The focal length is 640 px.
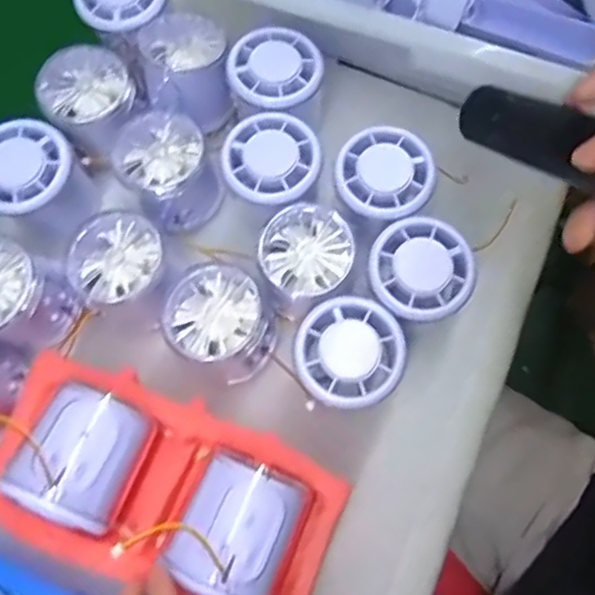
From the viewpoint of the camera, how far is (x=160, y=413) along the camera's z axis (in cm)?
34.6

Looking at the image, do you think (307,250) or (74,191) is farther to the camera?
(74,191)

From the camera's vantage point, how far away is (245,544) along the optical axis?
308 mm

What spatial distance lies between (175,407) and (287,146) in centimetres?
15.7

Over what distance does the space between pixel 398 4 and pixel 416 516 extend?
0.988 feet

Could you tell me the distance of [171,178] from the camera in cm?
36.9

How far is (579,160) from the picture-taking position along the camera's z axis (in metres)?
0.268

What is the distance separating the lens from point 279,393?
0.382 m

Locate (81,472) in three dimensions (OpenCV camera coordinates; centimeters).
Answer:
(-10.2, 8.2, 31.5)

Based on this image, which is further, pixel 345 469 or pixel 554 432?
pixel 554 432

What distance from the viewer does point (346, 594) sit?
35.4cm

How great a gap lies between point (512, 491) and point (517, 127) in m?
0.326

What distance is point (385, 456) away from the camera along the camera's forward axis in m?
0.370

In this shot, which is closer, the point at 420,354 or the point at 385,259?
the point at 385,259

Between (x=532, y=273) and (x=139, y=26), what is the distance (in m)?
0.290

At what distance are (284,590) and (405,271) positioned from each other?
169 mm

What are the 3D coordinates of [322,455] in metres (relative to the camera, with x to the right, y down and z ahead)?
(0.015, 0.088, 0.370)

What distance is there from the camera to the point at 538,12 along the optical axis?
15.58 inches

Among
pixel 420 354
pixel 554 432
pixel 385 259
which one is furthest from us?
pixel 554 432

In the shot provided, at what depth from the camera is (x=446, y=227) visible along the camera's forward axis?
0.347 metres

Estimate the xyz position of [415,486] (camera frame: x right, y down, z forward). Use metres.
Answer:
(0.067, 0.105, 0.367)

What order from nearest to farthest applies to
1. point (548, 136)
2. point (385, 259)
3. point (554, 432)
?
point (548, 136), point (385, 259), point (554, 432)

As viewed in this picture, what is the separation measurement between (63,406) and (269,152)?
0.171 m
